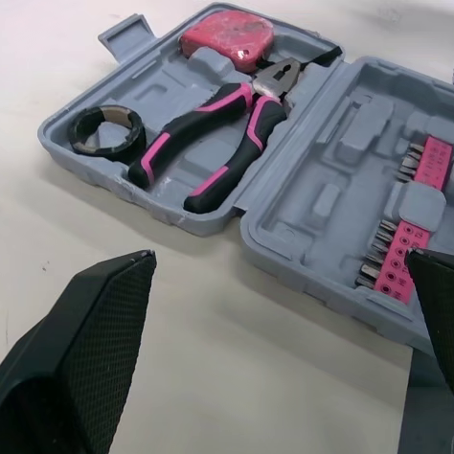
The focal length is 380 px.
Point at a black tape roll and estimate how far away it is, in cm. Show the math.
Pixel: (84, 124)
Edge pixels: (71, 124), (145, 139)
Span in the image = √((145 - 71)² + (139 - 124)²) = 76 px
Real span ≈ 4.3 cm
Depth = focal length · real span / span in the image = 380 · 4.3 / 76 = 21.5 cm
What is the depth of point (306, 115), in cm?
23.7
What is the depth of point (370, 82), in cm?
27.2
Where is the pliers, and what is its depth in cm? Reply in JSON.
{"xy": [263, 95], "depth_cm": 24.2}
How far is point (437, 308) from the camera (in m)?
0.09
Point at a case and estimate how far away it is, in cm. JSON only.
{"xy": [316, 195], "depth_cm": 20.2}
